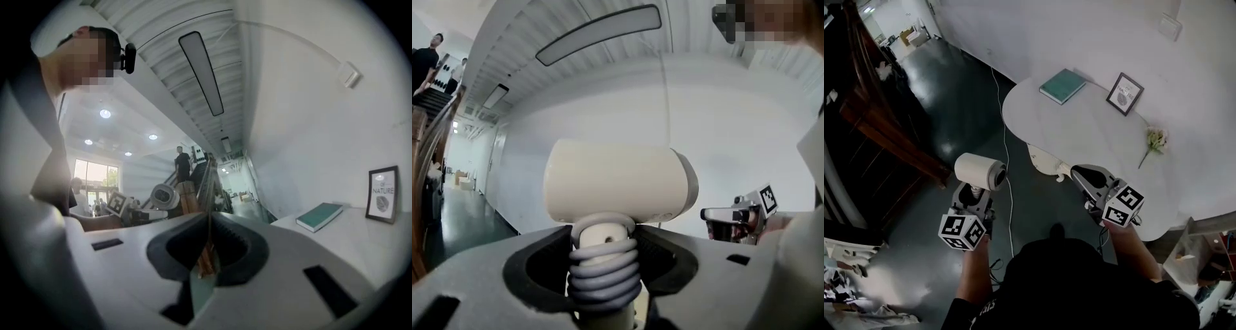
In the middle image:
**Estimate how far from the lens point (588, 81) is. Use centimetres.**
It's about 136.7 cm away.

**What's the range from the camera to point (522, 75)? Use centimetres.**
Maybe 135.4 cm.

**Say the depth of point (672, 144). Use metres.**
Maybe 0.916 m.

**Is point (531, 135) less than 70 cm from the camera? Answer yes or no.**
No.

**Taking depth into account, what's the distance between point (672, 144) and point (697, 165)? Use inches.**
Straight line: 9.6 in.

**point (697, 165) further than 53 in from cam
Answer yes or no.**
No.

